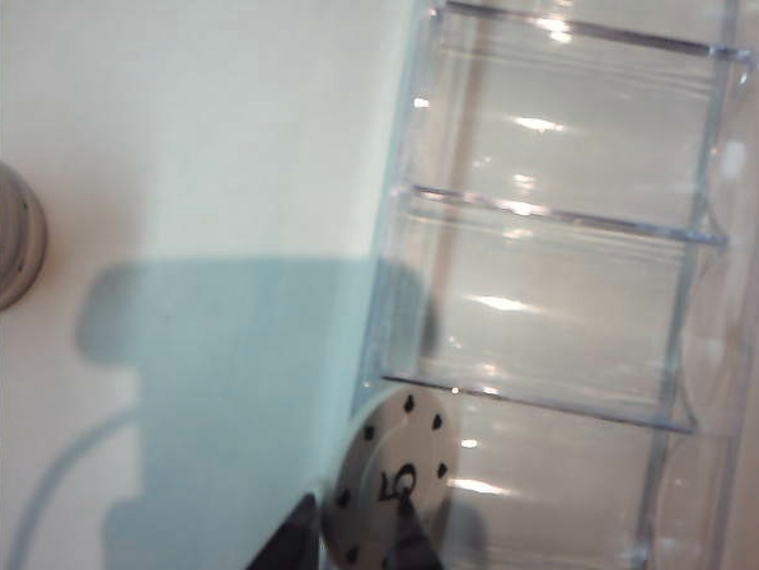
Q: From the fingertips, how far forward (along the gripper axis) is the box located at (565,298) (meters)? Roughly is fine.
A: 0.05 m
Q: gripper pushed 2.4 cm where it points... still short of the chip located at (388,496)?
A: nope
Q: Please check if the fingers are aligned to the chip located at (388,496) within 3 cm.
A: yep
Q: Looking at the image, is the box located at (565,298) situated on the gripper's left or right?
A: right
